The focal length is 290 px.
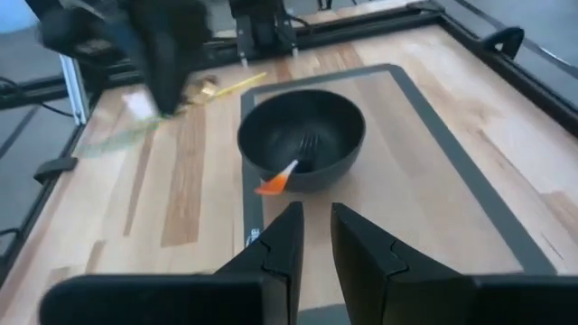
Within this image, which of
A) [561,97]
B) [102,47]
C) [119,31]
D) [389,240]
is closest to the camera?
[389,240]

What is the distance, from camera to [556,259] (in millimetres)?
275

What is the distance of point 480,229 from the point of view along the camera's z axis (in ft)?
1.00

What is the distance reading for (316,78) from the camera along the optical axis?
1.745 ft

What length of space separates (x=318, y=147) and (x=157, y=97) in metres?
0.22

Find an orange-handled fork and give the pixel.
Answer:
(281,176)

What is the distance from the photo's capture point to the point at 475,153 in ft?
1.22

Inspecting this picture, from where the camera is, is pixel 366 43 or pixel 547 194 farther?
pixel 366 43

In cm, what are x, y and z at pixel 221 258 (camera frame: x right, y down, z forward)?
(-7.6, 10.3, 32.1)

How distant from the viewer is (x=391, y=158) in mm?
384

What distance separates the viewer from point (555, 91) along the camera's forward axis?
1.327ft

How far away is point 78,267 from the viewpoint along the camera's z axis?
336 millimetres

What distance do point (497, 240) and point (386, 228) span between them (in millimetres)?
108

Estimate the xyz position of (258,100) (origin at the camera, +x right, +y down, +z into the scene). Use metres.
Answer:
(-0.056, -0.111, 0.510)

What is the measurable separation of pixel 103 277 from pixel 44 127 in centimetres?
67.1

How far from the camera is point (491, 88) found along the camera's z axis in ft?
1.48

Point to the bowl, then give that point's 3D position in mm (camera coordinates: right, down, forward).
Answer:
(302, 135), at (16, -39, 397)

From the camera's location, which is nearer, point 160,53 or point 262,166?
point 160,53

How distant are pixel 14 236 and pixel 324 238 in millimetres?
393
